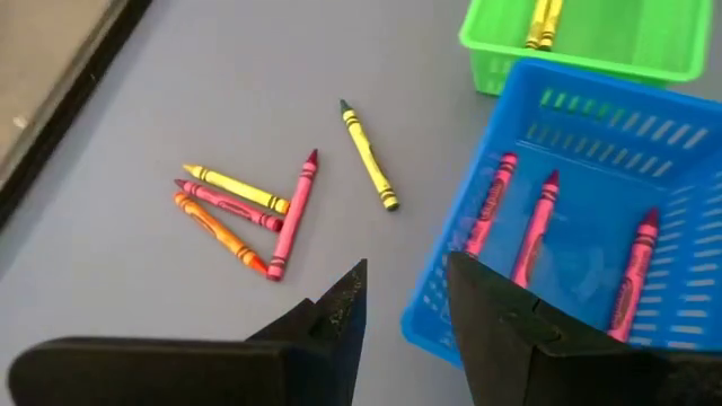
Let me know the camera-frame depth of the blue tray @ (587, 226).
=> Roughly 8.0 in.
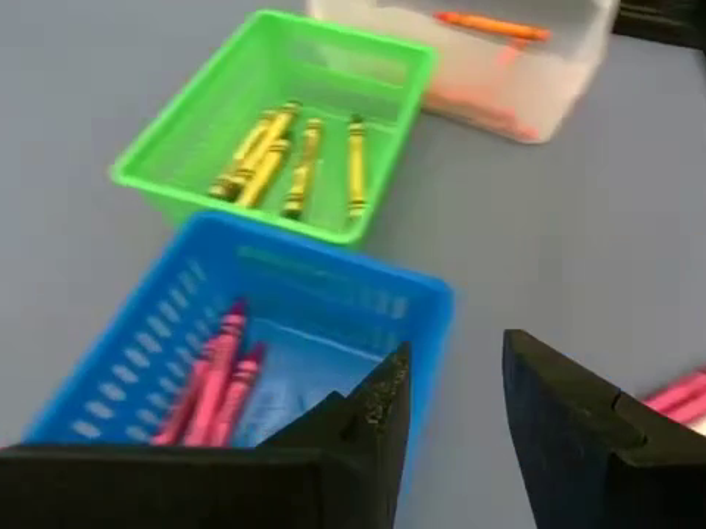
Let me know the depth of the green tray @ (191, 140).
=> Roughly 9.9 in.
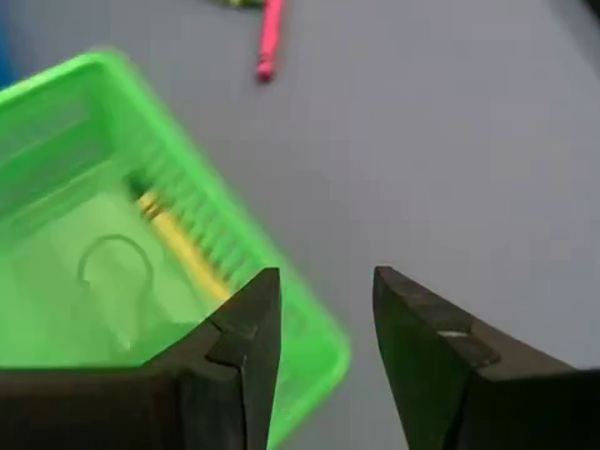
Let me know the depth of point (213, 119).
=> Roughly 8.3 in.
